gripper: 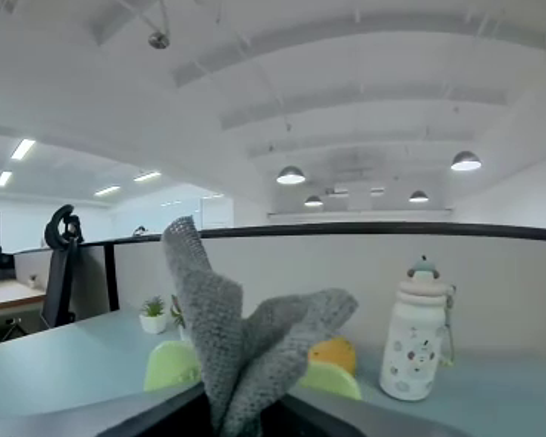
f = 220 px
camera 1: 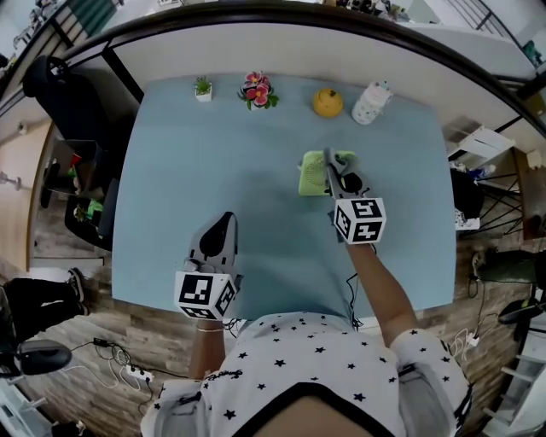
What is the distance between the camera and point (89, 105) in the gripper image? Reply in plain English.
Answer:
About 1.98 meters from the camera.
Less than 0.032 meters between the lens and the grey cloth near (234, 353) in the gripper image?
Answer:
No
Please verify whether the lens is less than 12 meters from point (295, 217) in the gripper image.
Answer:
Yes
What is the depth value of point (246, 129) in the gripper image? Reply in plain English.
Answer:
Its depth is about 4.64 meters.
